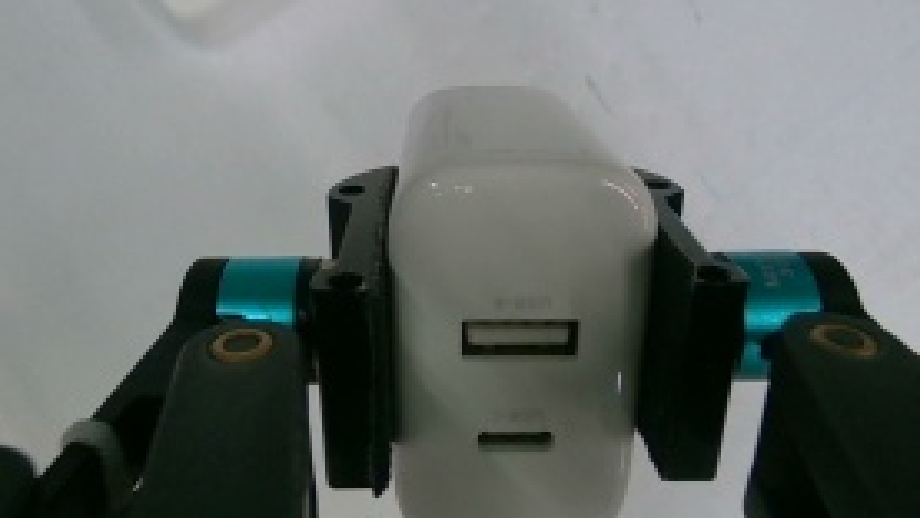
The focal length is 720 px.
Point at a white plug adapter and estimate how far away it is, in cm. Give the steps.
Position in the image: (523, 220)
Endpoints: (396, 317), (642, 317)
Size in the image = 642 - 396 = 246 px
Actual size: about 3.1 cm
Distance from the camera = focal length * actual size / size in the image = 720 * 3.1 / 246 = 9.1 cm
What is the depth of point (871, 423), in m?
0.061
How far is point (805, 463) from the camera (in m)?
0.065
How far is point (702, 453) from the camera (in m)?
0.088
